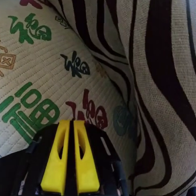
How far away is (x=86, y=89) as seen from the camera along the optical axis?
0.851 ft

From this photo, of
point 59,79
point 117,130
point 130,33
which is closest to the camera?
point 130,33

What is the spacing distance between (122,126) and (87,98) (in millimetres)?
138

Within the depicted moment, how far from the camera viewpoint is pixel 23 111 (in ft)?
0.474

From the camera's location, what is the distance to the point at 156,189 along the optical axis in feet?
0.569

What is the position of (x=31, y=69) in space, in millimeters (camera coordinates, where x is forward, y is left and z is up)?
(176, 114, 53)

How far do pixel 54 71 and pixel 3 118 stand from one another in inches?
5.16

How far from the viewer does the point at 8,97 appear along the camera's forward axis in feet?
0.437

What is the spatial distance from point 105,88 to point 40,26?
228 mm

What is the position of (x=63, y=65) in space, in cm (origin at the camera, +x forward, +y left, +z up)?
(23.4, 7.1, 7.2)

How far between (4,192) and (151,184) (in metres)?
0.272

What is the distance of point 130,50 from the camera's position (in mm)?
161

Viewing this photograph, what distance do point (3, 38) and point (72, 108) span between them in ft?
0.638

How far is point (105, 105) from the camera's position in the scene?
290mm

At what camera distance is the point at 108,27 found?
0.248 metres

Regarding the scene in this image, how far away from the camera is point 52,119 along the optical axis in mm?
177

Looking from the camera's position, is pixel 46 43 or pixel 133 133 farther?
pixel 133 133

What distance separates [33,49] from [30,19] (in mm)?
99

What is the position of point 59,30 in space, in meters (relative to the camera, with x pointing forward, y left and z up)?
(0.263, 0.090, 0.180)

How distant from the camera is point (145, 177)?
0.213 metres

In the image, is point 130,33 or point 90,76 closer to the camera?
point 130,33

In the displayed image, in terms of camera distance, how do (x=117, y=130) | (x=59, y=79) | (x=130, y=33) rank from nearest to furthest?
(x=130, y=33)
(x=59, y=79)
(x=117, y=130)

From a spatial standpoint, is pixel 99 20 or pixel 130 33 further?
pixel 99 20
